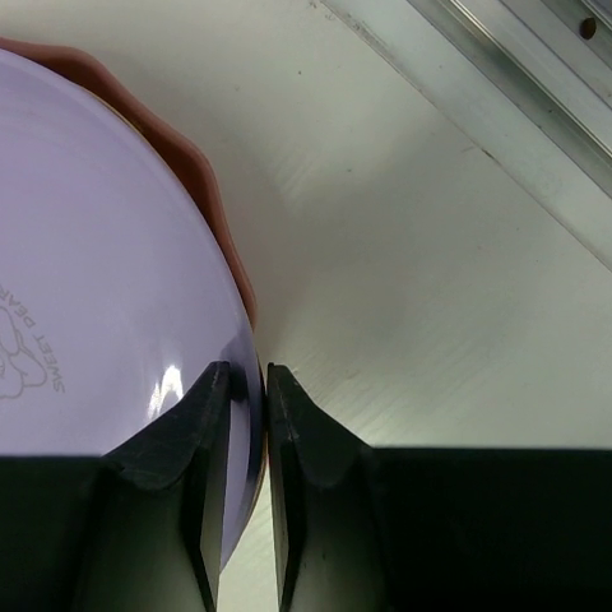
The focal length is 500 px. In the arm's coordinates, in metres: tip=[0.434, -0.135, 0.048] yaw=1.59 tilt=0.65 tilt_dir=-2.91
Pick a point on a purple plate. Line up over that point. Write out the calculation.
Purple plate: at (41, 293)
Where the gripper would land: (248, 374)
Error right in the picture ~ -0.069 m
Error up in the picture ~ 0.021 m
Picture right, in the arm's axes = (cos(yaw), sin(yaw)) = (cos(1.59), sin(1.59)) = (-0.019, 1.000)
Picture up, in the arm's axes = (-sin(yaw), cos(yaw)) = (-1.000, -0.019)
Move = error right * picture right + error up * picture up = -0.069 * (-0.019, 1.000) + 0.021 * (-1.000, -0.019) = (-0.020, -0.069) m
New position = tip + move = (0.434, -0.135) + (-0.020, -0.069) = (0.414, -0.204) m
Distance to move = sqrt((-0.020)**2 + (-0.069)**2) = 0.072 m
Lined up before the move (within 0.02 m)? 0.072 >= 0.02, so no
